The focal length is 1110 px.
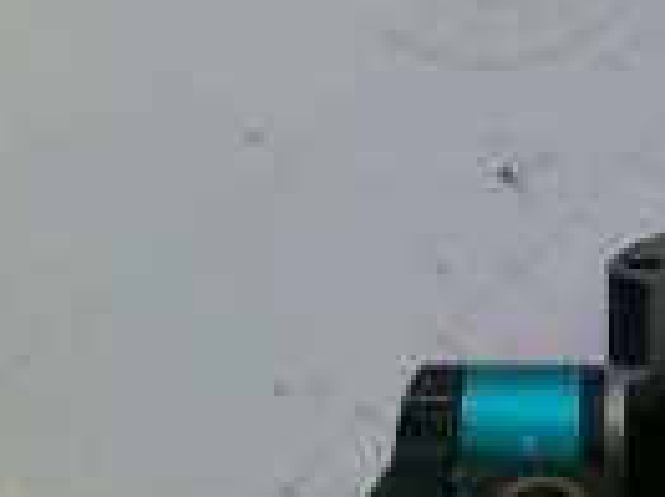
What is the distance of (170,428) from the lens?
0.674 ft

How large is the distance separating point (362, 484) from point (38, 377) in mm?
65

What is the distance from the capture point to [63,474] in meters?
0.204

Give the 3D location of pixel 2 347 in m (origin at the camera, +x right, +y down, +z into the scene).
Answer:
(-0.058, 0.019, 0.225)

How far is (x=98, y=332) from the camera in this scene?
223 mm

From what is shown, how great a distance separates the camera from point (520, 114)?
23.9 centimetres

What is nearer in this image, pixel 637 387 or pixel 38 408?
pixel 637 387

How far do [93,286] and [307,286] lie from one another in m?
0.041

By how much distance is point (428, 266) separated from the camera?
218 millimetres

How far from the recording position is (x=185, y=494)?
19.6 centimetres

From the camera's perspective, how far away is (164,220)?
0.238 m

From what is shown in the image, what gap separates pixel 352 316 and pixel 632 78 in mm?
85

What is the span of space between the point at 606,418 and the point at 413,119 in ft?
0.551

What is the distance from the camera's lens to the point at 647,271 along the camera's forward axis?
104mm

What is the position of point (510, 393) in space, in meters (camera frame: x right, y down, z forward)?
(0.014, 0.011, 0.086)

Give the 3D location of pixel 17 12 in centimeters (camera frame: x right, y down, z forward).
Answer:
(-7.1, -5.6, 29.0)

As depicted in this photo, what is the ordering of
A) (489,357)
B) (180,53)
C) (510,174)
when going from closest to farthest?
1. (489,357)
2. (510,174)
3. (180,53)

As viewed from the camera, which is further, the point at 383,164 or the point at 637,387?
the point at 383,164

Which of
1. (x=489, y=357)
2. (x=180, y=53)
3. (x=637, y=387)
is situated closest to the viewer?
(x=637, y=387)

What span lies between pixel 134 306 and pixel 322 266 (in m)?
0.035

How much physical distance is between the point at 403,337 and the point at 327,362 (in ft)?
0.047

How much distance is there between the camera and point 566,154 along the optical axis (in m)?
0.229
